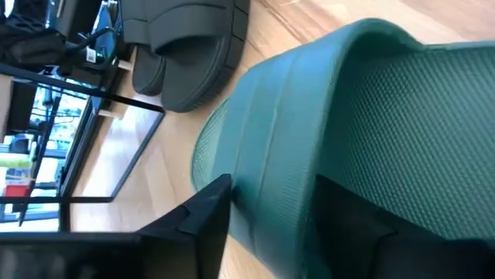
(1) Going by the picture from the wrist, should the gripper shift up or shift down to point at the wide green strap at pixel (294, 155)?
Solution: up
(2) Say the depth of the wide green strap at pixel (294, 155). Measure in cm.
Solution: 8.8 cm
